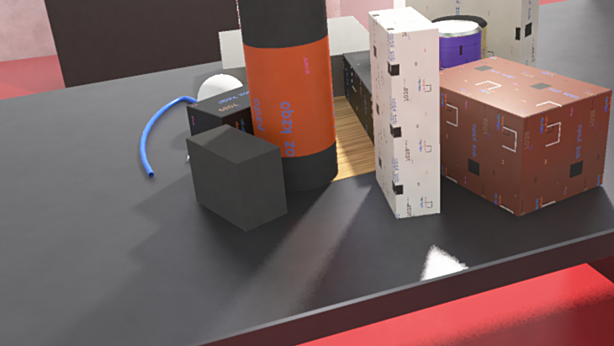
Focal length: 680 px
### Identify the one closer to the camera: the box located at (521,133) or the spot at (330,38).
The box located at (521,133).

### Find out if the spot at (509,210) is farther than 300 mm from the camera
Yes.

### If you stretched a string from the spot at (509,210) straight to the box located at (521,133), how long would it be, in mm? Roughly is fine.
About 83 mm.

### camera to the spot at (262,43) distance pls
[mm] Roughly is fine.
About 656 mm.

